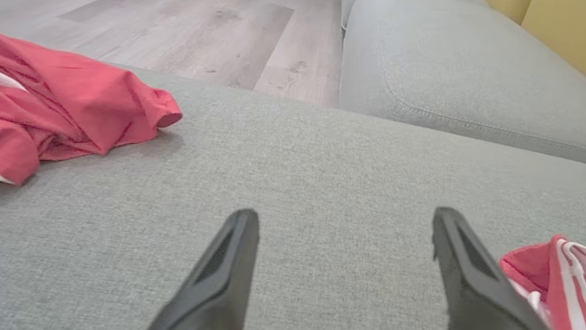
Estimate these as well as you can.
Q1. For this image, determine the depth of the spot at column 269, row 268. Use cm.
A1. 26.5

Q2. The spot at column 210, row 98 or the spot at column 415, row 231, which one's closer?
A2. spot at column 415, row 231

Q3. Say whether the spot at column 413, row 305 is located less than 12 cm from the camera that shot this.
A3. No.

